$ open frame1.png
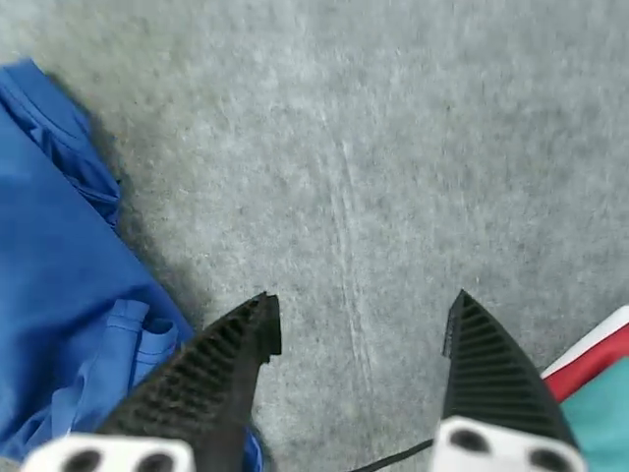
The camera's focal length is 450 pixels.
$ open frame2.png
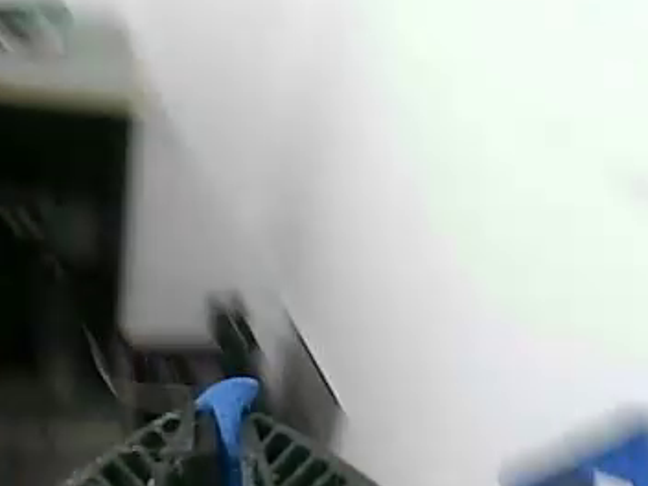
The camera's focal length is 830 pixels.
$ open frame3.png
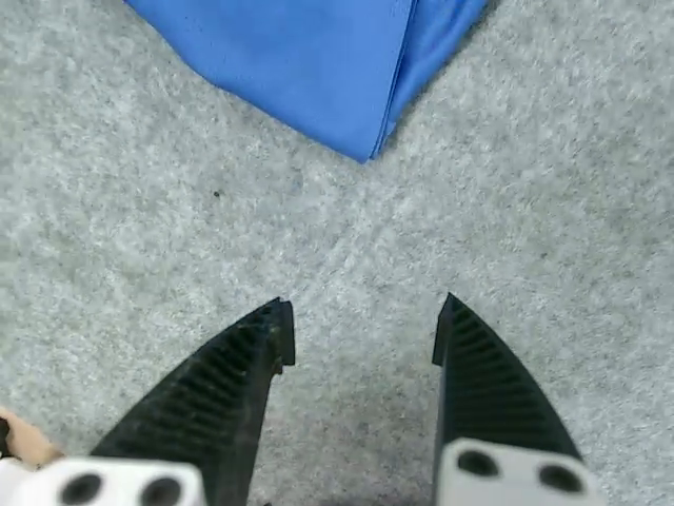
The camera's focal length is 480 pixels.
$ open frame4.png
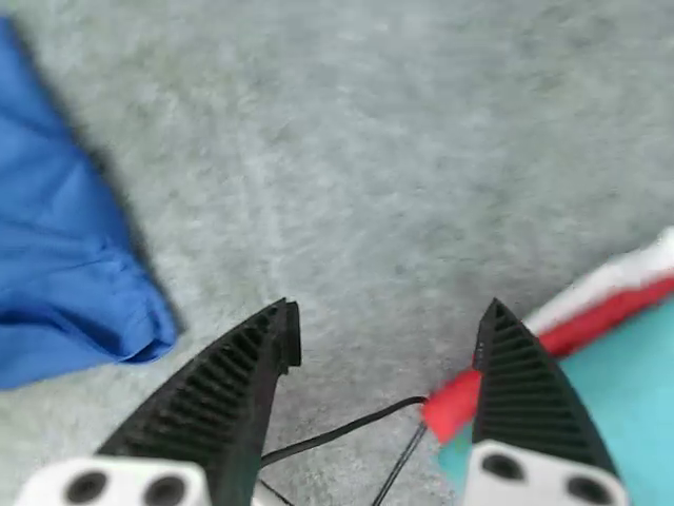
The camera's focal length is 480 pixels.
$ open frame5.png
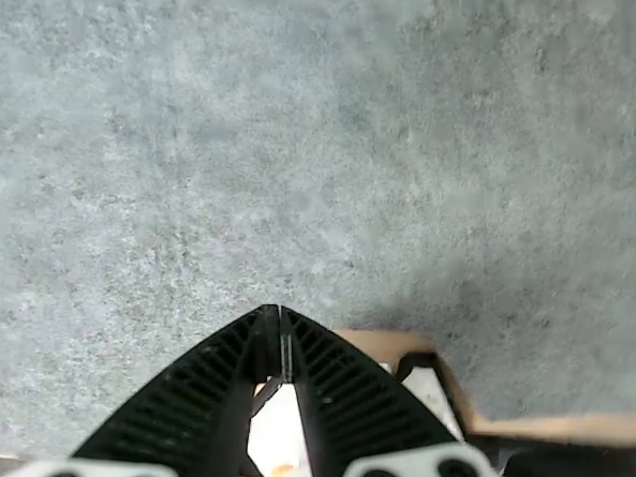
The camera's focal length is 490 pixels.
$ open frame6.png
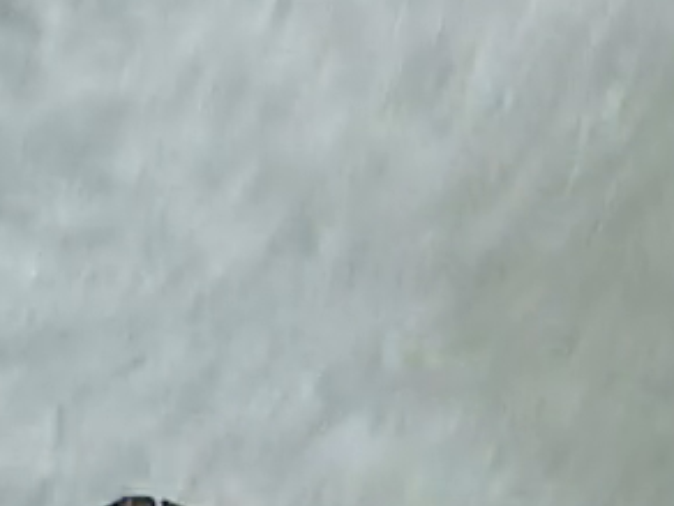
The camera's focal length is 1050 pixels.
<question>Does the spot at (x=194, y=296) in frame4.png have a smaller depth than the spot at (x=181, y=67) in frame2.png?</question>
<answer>yes</answer>
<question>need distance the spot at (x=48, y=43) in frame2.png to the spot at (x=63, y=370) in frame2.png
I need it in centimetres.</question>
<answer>~60.1 cm</answer>
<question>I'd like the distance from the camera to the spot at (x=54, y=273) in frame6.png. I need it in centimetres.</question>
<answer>~22.8 cm</answer>
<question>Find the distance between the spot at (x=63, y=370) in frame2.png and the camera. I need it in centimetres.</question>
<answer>~155.6 cm</answer>
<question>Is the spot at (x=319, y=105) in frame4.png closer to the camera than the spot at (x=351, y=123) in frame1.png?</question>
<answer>yes</answer>
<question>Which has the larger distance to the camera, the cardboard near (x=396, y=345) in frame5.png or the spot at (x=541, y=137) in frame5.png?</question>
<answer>the cardboard near (x=396, y=345) in frame5.png</answer>
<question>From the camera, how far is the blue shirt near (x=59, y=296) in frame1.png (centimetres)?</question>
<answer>~25.9 cm</answer>
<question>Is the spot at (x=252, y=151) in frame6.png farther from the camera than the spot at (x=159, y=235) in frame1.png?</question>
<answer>no</answer>
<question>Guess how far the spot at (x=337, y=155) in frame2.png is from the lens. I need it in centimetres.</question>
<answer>~111.6 cm</answer>
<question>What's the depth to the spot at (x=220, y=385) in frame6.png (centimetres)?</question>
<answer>~23.3 cm</answer>
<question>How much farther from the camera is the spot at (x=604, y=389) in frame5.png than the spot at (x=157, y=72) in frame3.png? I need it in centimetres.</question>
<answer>6.6 cm</answer>
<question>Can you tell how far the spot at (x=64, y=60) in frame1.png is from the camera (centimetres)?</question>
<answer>~28.2 cm</answer>
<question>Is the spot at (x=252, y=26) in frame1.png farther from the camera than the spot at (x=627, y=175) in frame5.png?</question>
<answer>yes</answer>
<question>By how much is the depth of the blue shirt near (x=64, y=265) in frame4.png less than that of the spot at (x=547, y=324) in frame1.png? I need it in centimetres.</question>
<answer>4.1 cm</answer>
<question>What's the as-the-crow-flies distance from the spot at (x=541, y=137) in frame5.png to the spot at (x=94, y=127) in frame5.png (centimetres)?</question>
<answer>~17.2 cm</answer>
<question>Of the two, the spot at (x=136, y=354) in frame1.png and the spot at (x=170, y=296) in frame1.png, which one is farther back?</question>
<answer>the spot at (x=170, y=296) in frame1.png</answer>
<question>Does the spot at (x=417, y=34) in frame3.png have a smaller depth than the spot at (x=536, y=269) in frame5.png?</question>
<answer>yes</answer>
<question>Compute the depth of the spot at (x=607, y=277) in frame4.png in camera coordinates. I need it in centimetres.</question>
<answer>~22.5 cm</answer>
